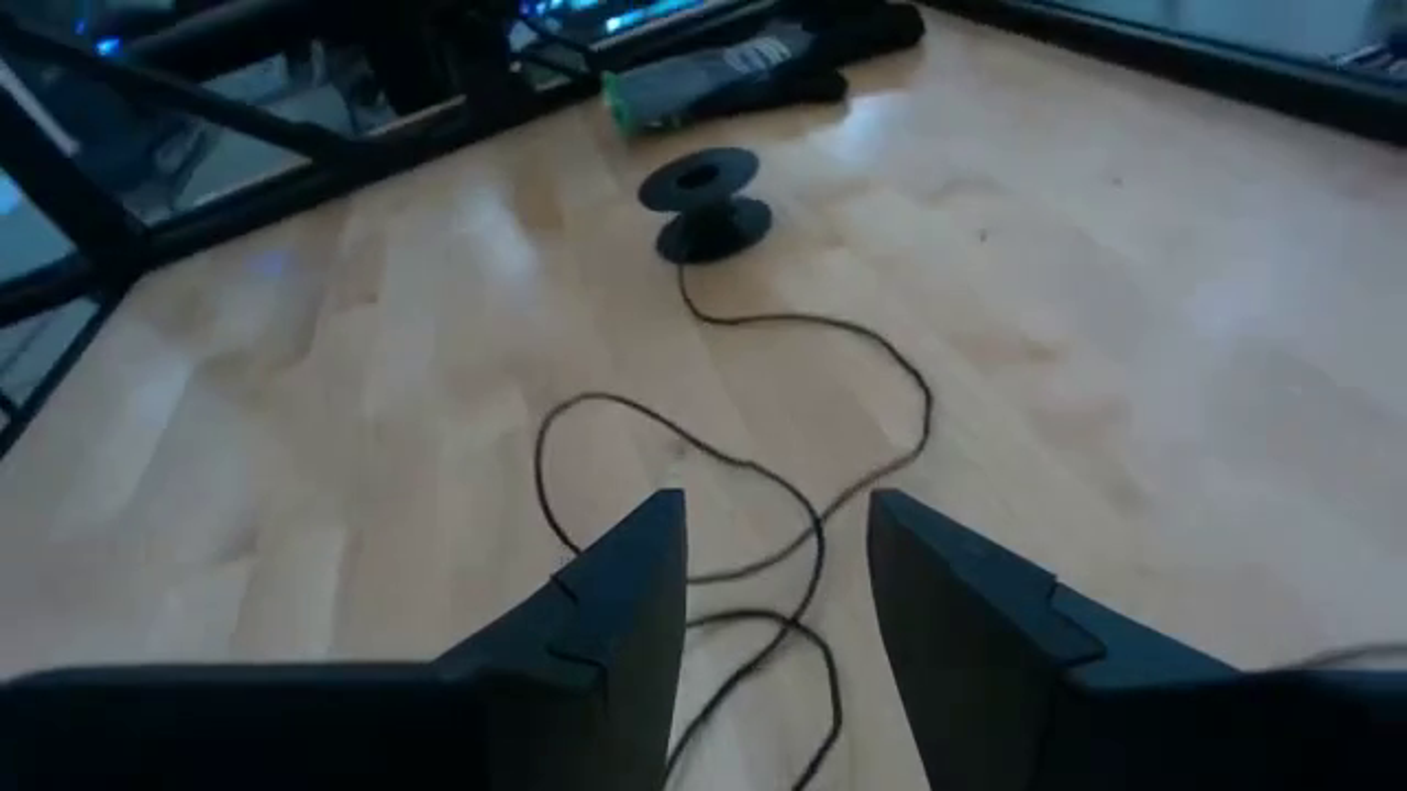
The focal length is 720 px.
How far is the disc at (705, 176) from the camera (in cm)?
38.3
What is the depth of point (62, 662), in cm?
28.3
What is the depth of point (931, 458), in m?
0.24
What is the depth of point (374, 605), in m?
0.26
